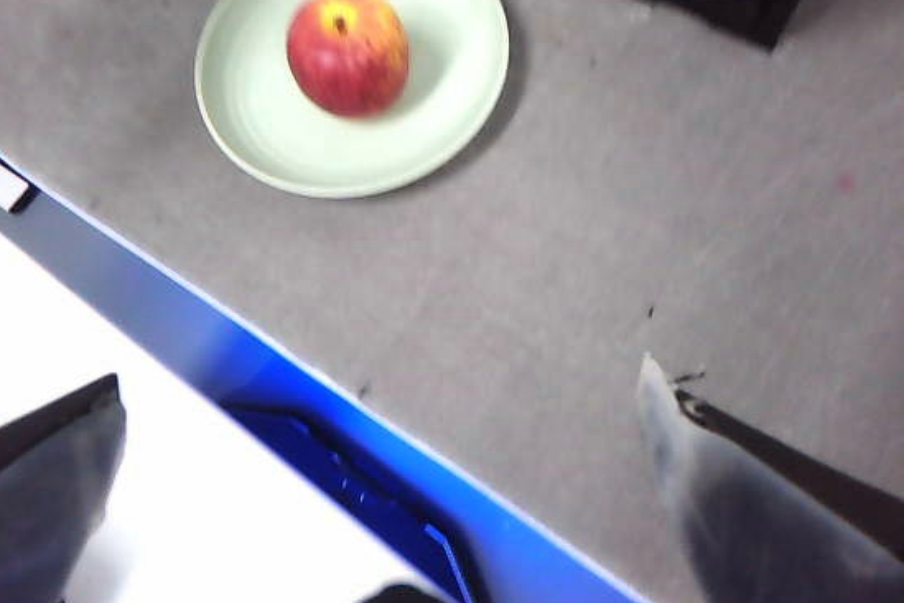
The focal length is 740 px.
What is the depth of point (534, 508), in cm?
37.8
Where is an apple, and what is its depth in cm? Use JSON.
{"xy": [346, 40], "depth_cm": 41.3}
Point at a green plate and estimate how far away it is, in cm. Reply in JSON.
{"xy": [298, 147], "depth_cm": 46.8}
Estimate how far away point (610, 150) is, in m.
0.443
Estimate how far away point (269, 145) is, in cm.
46.8
